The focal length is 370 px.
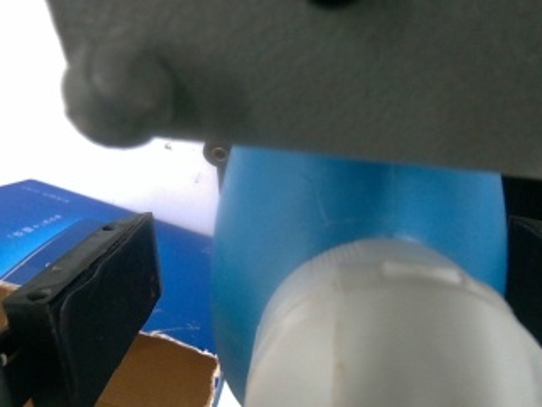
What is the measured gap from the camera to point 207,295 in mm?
279

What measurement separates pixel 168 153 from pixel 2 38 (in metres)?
0.18

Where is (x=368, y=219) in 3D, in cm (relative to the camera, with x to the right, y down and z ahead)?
(1.6, 0.3, 5.8)

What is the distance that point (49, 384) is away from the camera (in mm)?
66

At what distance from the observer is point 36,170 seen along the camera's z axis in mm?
381

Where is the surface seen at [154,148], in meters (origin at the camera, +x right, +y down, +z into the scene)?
(-0.112, -0.054, 0.364)

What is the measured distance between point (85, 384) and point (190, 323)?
0.596 ft

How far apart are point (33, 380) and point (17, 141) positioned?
385 mm

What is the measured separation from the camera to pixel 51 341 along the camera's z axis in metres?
0.06

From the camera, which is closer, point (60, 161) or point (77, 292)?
point (77, 292)

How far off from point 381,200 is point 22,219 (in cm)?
32.3

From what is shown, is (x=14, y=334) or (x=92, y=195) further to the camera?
(x=92, y=195)

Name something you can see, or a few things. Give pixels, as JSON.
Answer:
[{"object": "pale cap", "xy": [388, 331]}]

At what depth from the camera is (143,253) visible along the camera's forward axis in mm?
97

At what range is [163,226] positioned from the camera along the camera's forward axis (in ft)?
1.22

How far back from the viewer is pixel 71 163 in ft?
1.23

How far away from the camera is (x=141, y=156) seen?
1.205 ft

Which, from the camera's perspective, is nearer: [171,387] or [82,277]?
[82,277]
